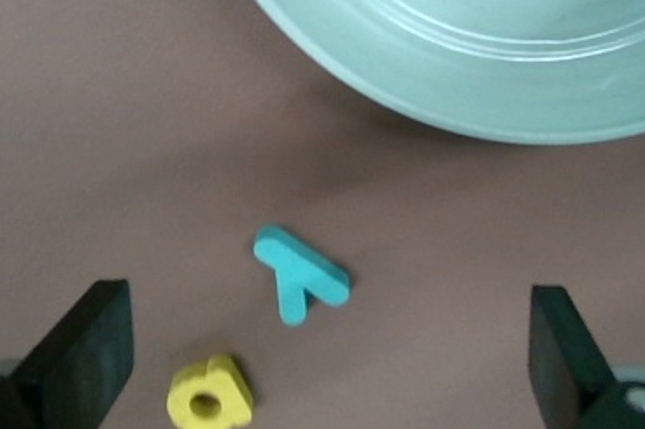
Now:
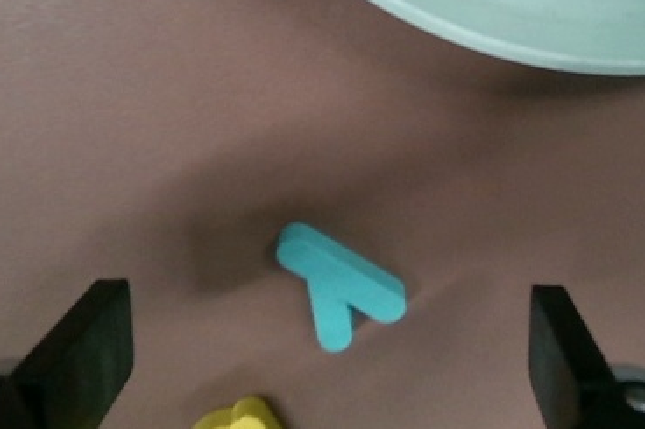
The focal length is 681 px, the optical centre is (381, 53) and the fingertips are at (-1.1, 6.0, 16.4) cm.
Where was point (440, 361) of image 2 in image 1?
[373, 337]
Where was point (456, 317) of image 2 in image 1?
[387, 305]
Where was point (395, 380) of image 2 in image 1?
[336, 349]
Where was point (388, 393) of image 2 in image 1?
[330, 358]
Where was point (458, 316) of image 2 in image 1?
[388, 304]
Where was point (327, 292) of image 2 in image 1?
[290, 279]
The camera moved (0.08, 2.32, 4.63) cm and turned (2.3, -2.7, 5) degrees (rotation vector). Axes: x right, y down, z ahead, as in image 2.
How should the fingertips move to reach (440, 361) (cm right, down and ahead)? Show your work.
Match in image 1: (373, 337)
Lens distortion: small
Corrected for the turn = (373, 337) rotated by (-2.3, 2.7, -5) degrees = (432, 368)
Shift in x = 432 - 440 = -8 px, too small to triangulate
Depth by eye: about 17.6 cm
Right of the camera = (x - centre x) * depth / focal length = (440 - 381) * 17.6 / 681 = 1.5 cm
Down from the camera = (y - centre y) * depth / focal length = (361 - 53) * 17.6 / 681 = 8.0 cm
Offset = (right, down, depth) - fingertips = (1.5, 8.0, 17.6) - (-1.1, 6.0, 16.4) = (2.6, 2.0, 1.2) cm
Would closing now pinch that exact spot? no
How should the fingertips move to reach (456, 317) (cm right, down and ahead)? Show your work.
Match in image 1: (387, 305)
Lens distortion: small
Corrected for the turn = (387, 305) rotated by (-2.3, 2.7, -5) degrees = (443, 334)
Shift in y = 334 - 317 = 17 px
Pixels from centre = 334 - 53 = 281 px
Depth = (focal length * move down - pixels from centre * move ahead) / shift = (681 * 2.32 - 281 * 4.63) / 17 = (1579.92 - 1301.03) / 17 = 278.89 / 17 = 16.4 cm
Right of the camera = (x - centre x) * depth / focal length = (456 - 381) * 16.4 / 681 = 1.8 cm
Down from the camera = (y - centre y) * depth / focal length = (317 - 53) * 16.4 / 681 = 6.4 cm
Offset = (right, down, depth) - fingertips = (1.8, 6.4, 16.4) - (-1.1, 6.0, 16.4) = (2.9, 0.4, 0.0) cm
Would closing now pinch that exact spot? maybe
